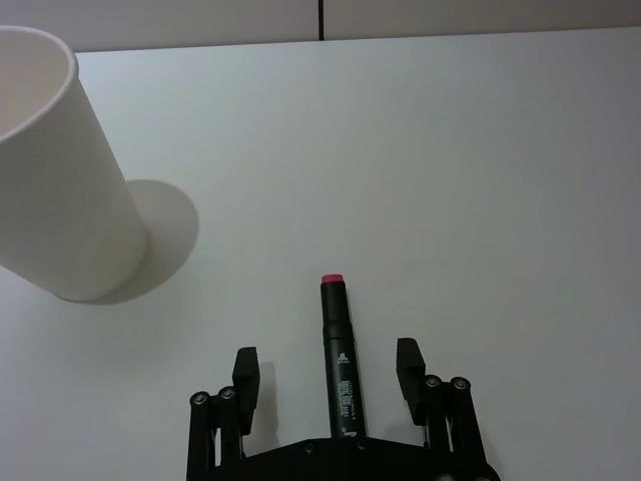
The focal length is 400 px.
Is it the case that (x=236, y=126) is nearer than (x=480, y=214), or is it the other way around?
(x=480, y=214)

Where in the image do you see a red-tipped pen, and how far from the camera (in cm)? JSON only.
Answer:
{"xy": [337, 327], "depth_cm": 20.4}

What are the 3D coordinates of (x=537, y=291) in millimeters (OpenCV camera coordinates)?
(131, 30, 234)

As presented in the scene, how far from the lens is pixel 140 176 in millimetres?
279

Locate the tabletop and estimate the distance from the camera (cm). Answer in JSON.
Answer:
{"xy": [522, 149], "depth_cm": 28.9}

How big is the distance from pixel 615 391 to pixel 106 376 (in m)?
0.270

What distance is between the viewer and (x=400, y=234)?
253 mm

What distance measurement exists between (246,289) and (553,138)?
251 mm

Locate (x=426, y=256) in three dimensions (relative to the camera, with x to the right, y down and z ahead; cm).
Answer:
(6.7, 0.9, 24.5)

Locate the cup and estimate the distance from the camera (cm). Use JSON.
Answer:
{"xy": [54, 190], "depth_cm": 15.4}

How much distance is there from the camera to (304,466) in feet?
0.355

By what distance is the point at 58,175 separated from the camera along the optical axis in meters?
0.152

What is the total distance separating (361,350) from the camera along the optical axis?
21.7 cm

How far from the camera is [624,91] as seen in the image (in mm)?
320

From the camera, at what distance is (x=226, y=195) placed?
26.7 cm

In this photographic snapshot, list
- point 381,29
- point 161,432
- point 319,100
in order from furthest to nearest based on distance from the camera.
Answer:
point 381,29, point 319,100, point 161,432

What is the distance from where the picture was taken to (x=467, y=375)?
209mm

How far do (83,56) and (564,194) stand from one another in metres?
0.415

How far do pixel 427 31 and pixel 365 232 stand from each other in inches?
8.93

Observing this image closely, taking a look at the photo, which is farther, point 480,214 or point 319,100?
point 319,100
